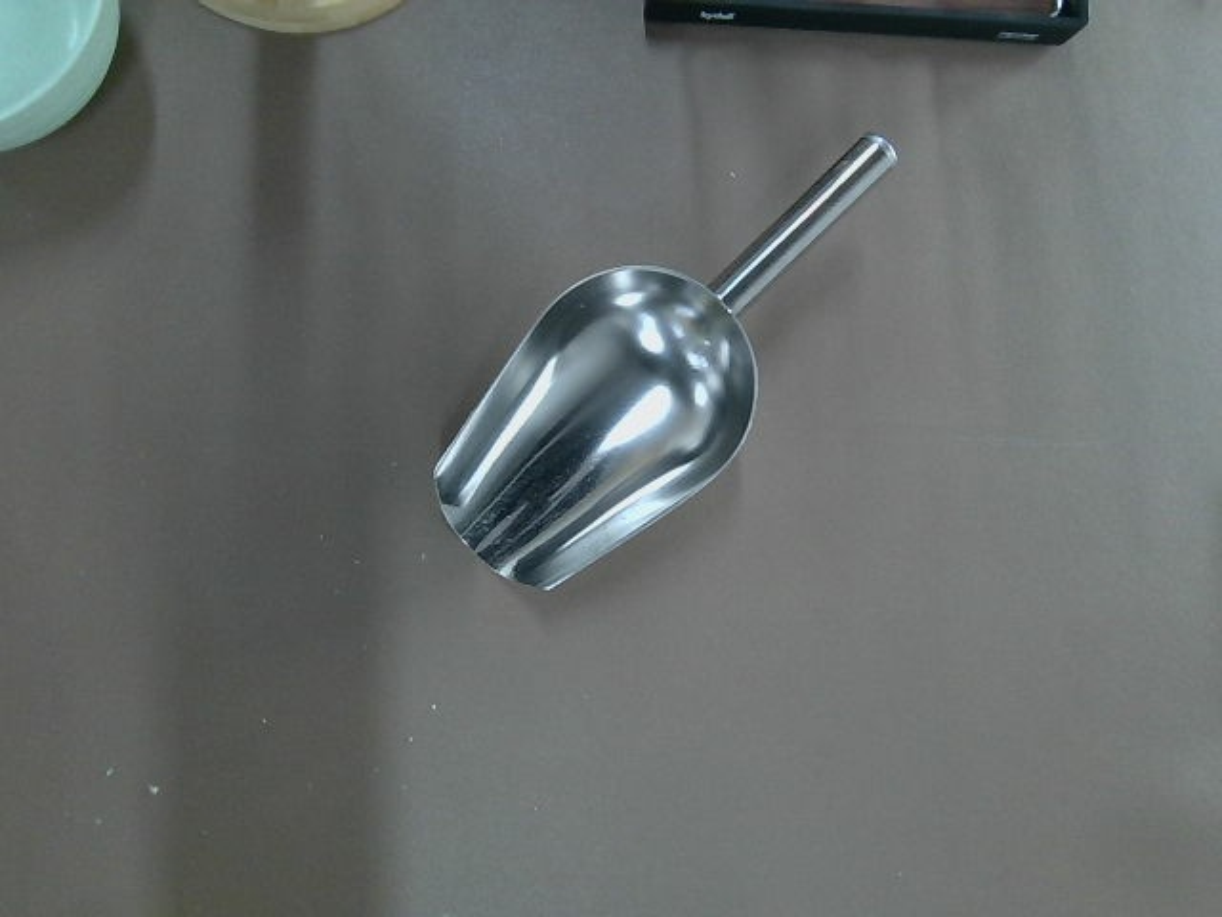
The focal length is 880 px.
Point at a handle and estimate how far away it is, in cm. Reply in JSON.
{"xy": [802, 220], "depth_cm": 36.4}
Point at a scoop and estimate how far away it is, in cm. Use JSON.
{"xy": [604, 421], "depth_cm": 36.7}
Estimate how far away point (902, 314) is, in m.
0.414
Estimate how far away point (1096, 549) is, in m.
0.413
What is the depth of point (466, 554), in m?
0.384
